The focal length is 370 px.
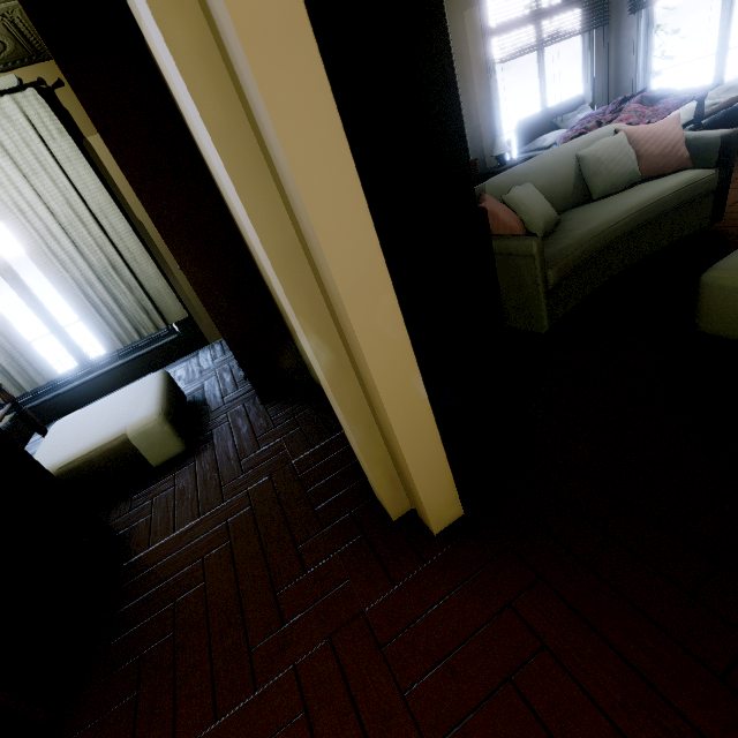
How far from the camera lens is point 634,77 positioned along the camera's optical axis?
554cm

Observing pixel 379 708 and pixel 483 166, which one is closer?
pixel 379 708

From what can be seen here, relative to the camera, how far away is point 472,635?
118cm

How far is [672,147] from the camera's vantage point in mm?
2645

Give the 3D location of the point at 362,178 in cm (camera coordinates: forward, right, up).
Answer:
(98, -2, 51)

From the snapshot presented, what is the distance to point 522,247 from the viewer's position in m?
2.04

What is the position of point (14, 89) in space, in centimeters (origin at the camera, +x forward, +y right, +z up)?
(302, -290, 229)

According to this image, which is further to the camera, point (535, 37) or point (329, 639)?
point (535, 37)

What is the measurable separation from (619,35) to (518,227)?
230 inches

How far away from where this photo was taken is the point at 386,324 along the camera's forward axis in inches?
41.4

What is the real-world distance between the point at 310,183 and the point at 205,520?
1.87 meters

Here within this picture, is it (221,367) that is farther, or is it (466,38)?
(466,38)

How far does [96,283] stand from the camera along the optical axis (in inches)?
145

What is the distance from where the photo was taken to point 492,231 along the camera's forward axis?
2.24 m

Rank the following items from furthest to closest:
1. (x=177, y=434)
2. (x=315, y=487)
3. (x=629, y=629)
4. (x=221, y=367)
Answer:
1. (x=221, y=367)
2. (x=177, y=434)
3. (x=315, y=487)
4. (x=629, y=629)

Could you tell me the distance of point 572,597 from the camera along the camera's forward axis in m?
1.18

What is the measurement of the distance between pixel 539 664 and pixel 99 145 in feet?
16.0

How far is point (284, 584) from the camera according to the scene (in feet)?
5.07

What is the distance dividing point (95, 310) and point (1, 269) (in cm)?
81

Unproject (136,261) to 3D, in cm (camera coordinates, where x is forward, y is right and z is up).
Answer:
(380, -240, 111)

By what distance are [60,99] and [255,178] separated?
3860mm

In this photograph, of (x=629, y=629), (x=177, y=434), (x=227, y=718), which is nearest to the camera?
(x=629, y=629)

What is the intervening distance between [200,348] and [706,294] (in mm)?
4568
